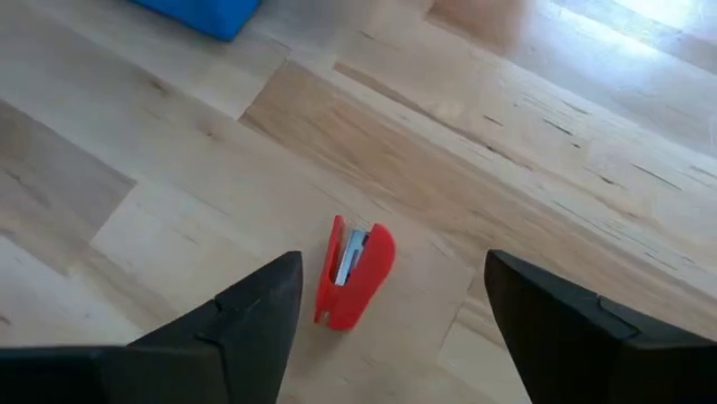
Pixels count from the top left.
direction to move the blue basket at (217, 17) to reach the red stapler, left or right: right
Looking at the image, the blue basket at (217, 17) is positioned relative to the red stapler in this vertical direction: up.
